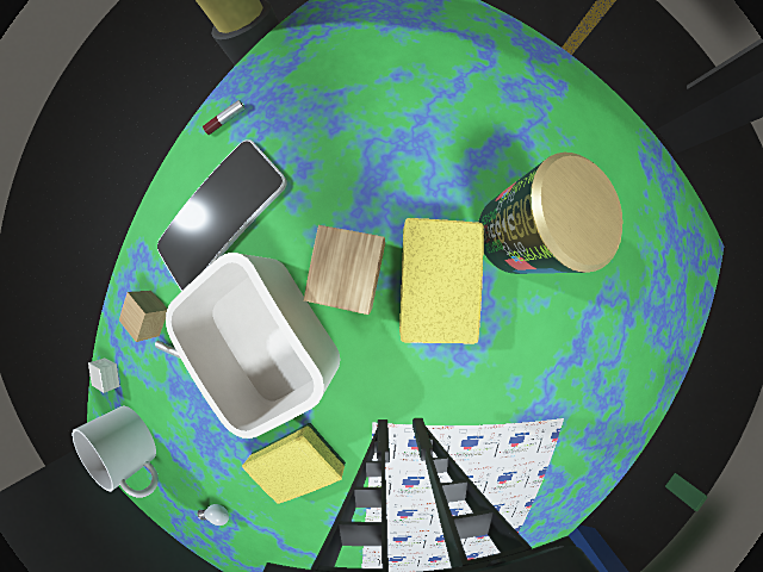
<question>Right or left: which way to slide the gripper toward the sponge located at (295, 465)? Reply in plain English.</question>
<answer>To center on the sponge located at (295, 465), the arm must translate left.</answer>
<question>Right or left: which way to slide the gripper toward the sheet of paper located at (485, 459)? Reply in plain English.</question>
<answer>To center on the sheet of paper located at (485, 459), the arm must translate right.</answer>
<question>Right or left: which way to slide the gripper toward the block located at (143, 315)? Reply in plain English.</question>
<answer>To center on the block located at (143, 315), the arm must translate left.</answer>
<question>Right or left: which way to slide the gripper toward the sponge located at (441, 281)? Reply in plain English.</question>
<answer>To center on the sponge located at (441, 281), the arm must translate right.</answer>
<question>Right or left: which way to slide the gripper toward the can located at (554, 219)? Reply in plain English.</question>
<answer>To center on the can located at (554, 219), the arm must translate right.</answer>
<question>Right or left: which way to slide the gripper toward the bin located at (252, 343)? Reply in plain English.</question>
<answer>To center on the bin located at (252, 343), the arm must translate left.</answer>
